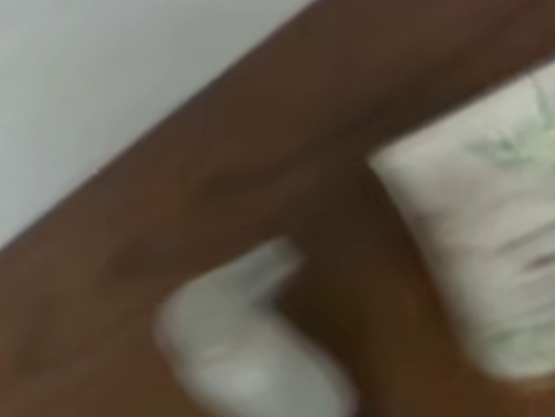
The surface at 272,134 nearer to the lens than the surface at 518,215? -> No
Which object has the greater depth, the surface at 437,131 or the surface at 106,318? -> Looks like the surface at 106,318.
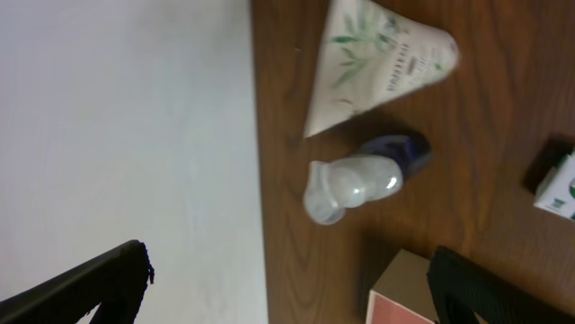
The surface at 437,290 nearer to the lens than the surface at 65,23? -> Yes
Which object has the greater depth, the surface at 44,71 or the surface at 183,174? -> Looks like the surface at 183,174.
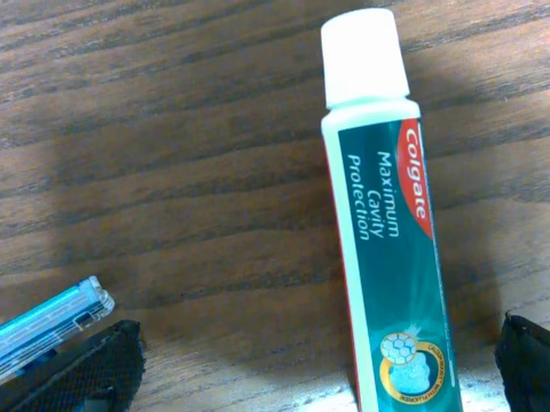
Which object has the greater depth, the surface at 83,215 or the surface at 353,108? -> Looks like the surface at 83,215.
